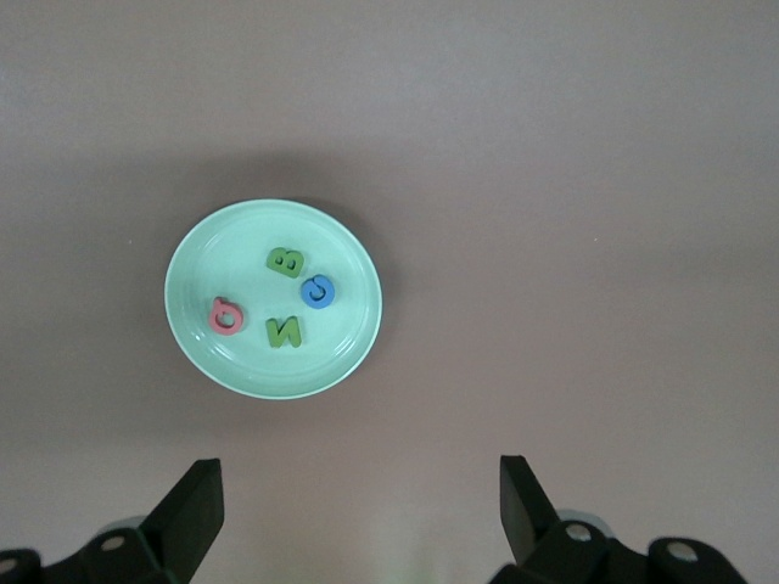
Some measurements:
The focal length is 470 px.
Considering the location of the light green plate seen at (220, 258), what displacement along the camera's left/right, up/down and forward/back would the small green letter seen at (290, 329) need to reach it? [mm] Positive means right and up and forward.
-60, +67, -23
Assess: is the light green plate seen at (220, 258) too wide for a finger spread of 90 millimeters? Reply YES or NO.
YES.
